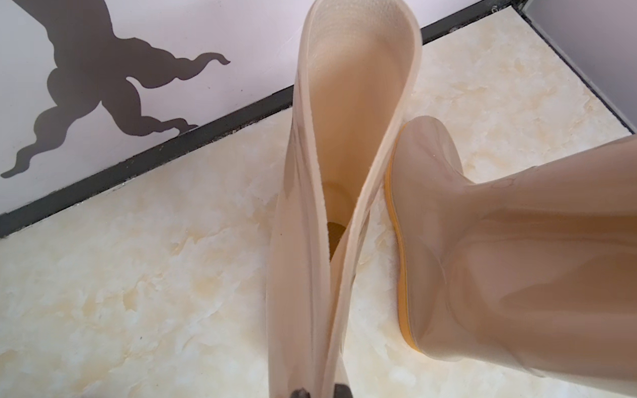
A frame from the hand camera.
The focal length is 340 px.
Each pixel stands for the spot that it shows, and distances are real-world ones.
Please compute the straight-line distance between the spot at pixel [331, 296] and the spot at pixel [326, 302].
0.3 cm
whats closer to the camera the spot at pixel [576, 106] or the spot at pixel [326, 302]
the spot at pixel [326, 302]
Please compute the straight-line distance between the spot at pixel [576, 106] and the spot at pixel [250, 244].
46.9 cm
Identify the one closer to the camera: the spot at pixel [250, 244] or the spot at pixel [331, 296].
the spot at pixel [331, 296]
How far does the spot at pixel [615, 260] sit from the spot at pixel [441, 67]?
35.6 cm
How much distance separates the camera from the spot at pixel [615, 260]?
18.7 cm
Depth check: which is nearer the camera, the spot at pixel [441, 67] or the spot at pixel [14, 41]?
the spot at pixel [14, 41]
